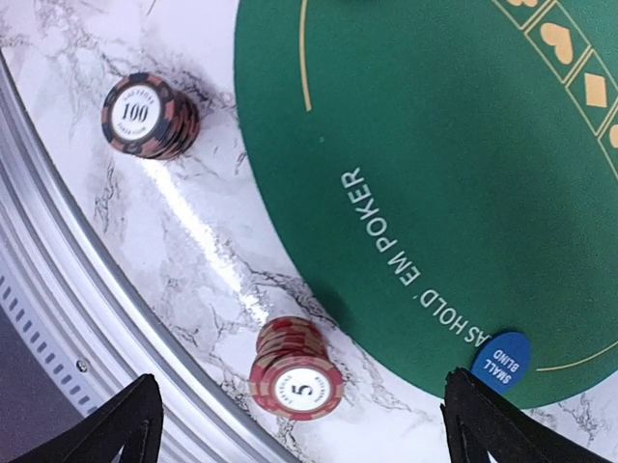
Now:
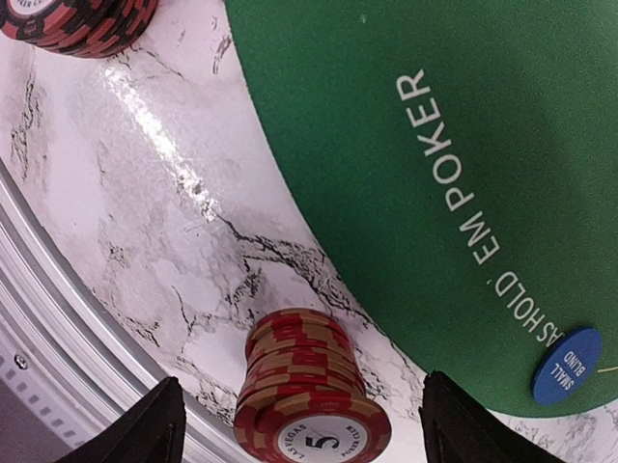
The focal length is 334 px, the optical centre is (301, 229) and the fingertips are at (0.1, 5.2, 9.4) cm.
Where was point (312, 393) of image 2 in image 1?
[293, 355]
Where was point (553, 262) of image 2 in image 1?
[467, 283]
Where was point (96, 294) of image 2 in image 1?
[155, 311]
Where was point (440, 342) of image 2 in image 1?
[386, 340]
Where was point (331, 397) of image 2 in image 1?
[304, 356]
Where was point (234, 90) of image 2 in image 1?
[248, 184]
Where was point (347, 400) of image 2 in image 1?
[313, 359]
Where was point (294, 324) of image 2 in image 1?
[286, 325]
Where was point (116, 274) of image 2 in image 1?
[171, 296]
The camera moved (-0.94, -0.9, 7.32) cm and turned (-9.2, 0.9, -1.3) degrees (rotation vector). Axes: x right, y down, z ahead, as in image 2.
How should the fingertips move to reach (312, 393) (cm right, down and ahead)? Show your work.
Match in image 1: (293, 355)
Lens distortion: large, but it mostly cancels out here
Corrected for the turn = (293, 355) rotated by (9.2, -0.9, 1.3) degrees = (286, 297)
Parallax in y = 297 − 393 = -96 px
Pixels from centre = 297 − 229 = 68 px
Depth = (focal length × move down − pixels from centre × move ahead) ÷ parallax = (334 × (-0.9) − 68 × 7.32) ÷ (-96) = (-300.6 − 497.76) ÷ (-96) = -798.36 ÷ (-96) = 8.3 cm
Right of the camera ≈ 0.3 cm
Down from the camera ≈ 4.5 cm
Offset = (right, down, depth) − fingertips = (0.3, 4.5, 8.3) − (0.1, 5.2, 9.4) = (0.2, -0.7, -1.1) cm
Would closing now pinch that exact spot? maybe
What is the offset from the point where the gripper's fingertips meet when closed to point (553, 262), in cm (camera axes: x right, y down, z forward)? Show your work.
Match in image 1: (467, 283)
Lens distortion: too large to triangulate
Estimated depth ≈ 10.9 cm
Right of the camera ≈ 10.3 cm
Down from the camera ≈ 1.4 cm
Offset = (right, down, depth) − fingertips = (10.3, 1.4, 10.9) − (0.1, 5.2, 9.4) = (10.2, -3.8, 1.5) cm
Would closing now pinch that exact spot? no
